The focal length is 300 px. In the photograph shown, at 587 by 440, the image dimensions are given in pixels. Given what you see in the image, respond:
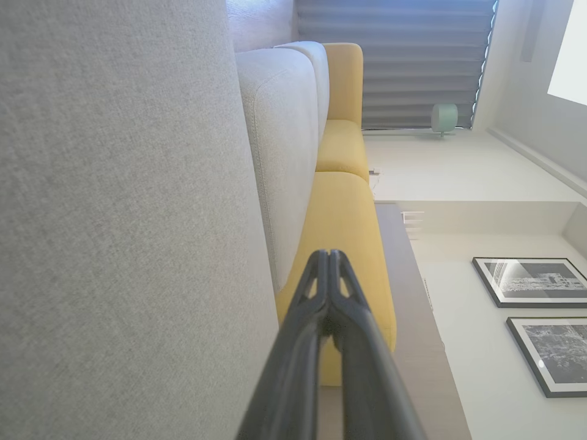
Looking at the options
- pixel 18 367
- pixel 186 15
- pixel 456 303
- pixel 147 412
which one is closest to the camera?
pixel 18 367

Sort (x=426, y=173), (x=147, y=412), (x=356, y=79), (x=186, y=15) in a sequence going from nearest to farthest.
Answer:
(x=147, y=412), (x=186, y=15), (x=426, y=173), (x=356, y=79)

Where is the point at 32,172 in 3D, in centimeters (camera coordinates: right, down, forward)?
(-10.8, -2.0, 13.2)

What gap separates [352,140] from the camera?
222.3 cm

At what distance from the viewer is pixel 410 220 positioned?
205.7cm

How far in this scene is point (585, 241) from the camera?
1656mm

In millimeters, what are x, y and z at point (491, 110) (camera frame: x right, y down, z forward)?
(2346, -1317, 3334)

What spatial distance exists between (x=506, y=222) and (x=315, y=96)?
1.594 meters

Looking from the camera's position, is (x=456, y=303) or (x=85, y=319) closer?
(x=85, y=319)

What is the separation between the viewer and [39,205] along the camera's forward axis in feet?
0.444

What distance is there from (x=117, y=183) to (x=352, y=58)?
289.2cm

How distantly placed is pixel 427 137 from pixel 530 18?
1497 mm

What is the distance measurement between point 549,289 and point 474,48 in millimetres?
2877

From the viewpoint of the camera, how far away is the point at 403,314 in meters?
1.134

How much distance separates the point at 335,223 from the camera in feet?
4.076

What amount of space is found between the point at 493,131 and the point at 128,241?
411.2 centimetres

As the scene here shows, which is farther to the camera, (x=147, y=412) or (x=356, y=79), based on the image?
(x=356, y=79)

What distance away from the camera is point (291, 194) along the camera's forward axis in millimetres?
797

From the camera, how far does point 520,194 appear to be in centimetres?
195.9

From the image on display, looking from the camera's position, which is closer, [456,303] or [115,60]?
[115,60]

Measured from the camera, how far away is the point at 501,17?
9.458 feet

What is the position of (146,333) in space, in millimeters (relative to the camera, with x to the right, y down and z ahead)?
(-94, 73, 197)

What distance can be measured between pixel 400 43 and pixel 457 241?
95.91 inches
